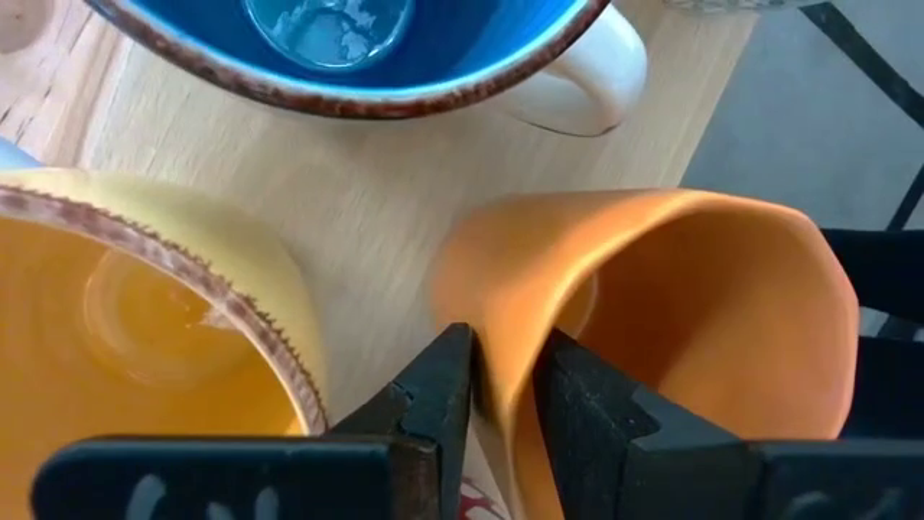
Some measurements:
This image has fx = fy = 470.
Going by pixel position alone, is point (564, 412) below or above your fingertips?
below
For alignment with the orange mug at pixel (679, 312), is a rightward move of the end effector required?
yes
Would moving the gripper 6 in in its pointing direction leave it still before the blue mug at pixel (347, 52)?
no
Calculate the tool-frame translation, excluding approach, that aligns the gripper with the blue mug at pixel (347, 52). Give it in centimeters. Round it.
left by 5 cm, then up by 7 cm
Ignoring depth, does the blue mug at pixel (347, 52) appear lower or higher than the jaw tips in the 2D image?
higher
